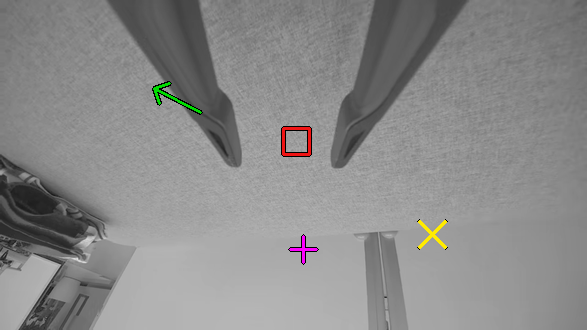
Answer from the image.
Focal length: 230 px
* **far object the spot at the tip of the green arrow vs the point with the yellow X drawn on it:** the point with the yellow X drawn on it
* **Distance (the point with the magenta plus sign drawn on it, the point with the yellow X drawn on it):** 32.7 cm
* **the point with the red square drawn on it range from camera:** 17.1 cm
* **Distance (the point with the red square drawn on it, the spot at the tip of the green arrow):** 10.5 cm
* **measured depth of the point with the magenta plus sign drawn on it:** 63.5 cm
